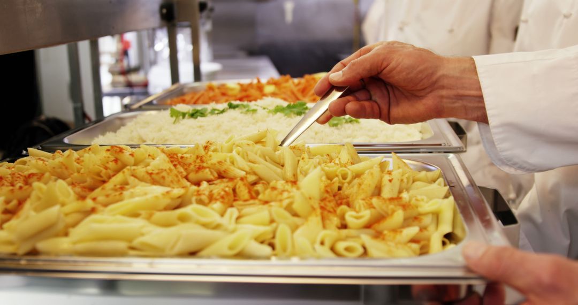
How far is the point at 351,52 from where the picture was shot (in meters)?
5.45

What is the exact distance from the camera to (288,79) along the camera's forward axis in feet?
8.39

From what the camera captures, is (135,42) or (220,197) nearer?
(220,197)

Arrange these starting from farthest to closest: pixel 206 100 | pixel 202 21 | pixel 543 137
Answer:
pixel 202 21
pixel 206 100
pixel 543 137

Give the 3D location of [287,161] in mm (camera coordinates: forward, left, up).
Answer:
(1127, 4, -21)

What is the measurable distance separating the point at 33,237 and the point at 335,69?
84 centimetres

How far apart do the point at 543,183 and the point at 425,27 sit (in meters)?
1.61

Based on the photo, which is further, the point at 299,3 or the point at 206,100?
the point at 299,3

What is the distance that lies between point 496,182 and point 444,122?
82 centimetres

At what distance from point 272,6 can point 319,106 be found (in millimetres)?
4299

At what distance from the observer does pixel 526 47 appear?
1962 millimetres

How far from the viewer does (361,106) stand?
1.37m

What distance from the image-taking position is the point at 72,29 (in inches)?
55.2

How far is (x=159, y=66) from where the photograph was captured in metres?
4.40

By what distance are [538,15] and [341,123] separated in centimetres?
84

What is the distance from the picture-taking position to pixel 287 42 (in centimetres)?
547

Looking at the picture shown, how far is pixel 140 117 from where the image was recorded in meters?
1.92

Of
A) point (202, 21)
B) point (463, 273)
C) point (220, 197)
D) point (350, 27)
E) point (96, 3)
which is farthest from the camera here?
point (350, 27)

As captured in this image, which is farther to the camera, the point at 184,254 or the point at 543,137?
the point at 543,137

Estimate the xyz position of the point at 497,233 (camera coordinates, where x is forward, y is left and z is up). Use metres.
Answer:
(0.84, -0.34, -0.13)

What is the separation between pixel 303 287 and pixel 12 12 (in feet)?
2.88

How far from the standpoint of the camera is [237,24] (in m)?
5.40

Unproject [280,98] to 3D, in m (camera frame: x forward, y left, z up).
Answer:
(2.32, 0.04, 0.25)
